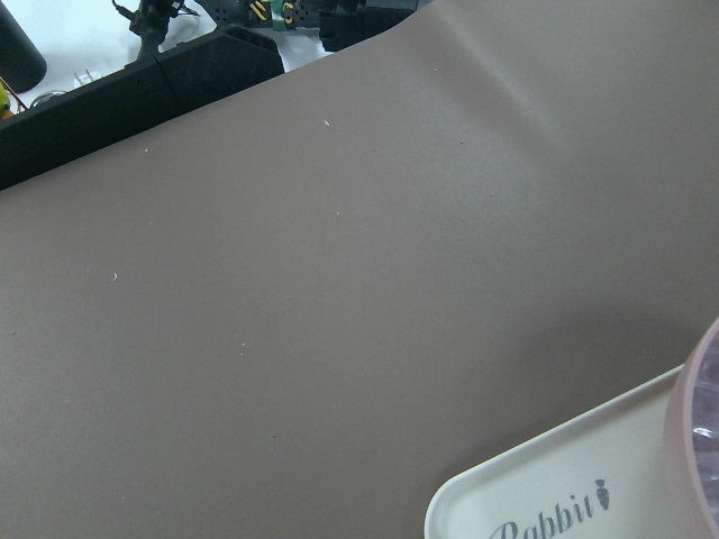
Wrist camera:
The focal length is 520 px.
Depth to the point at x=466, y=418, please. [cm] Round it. 35
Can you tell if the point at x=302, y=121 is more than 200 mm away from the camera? Yep.
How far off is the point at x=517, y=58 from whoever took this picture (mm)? 486
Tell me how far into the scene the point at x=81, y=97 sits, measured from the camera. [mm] 440
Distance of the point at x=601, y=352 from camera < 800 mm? Yep.
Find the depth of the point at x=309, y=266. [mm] 404
